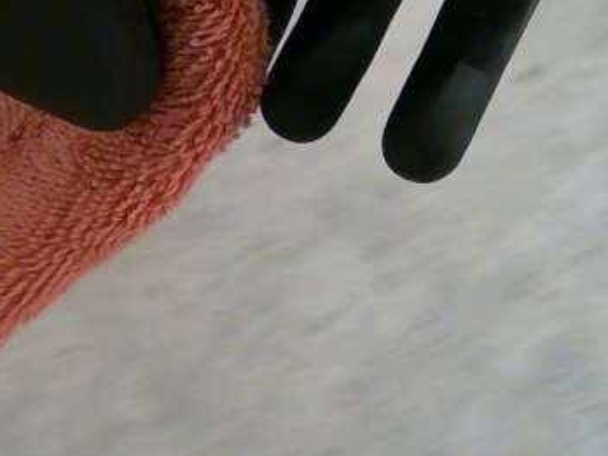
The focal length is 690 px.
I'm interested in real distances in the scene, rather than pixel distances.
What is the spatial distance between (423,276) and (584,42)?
0.961 ft

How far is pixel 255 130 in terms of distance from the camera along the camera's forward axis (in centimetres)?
57.3

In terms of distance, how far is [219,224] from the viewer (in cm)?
55.1

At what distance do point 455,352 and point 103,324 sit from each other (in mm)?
284

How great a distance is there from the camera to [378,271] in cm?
58.5

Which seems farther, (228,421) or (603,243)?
(603,243)

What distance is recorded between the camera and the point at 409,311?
588 mm

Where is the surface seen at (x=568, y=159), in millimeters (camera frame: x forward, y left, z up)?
(658, -239, 64)

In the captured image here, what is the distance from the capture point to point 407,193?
60.5 cm

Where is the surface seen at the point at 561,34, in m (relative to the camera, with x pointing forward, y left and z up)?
(0.681, -0.246, 0.188)

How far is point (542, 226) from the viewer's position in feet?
2.094

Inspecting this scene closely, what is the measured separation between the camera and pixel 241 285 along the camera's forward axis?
0.549 meters

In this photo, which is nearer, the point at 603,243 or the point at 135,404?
the point at 135,404

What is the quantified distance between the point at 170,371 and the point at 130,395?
0.112ft

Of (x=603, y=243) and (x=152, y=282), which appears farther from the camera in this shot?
(x=603, y=243)

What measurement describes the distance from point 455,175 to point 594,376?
8.00 inches

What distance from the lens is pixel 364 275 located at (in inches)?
22.87

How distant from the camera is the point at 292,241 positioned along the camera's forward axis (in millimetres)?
567

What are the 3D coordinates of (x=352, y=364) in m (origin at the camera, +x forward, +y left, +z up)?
(0.566, -0.036, -0.106)

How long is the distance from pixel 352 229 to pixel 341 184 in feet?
0.128

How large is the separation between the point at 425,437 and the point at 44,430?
0.958ft
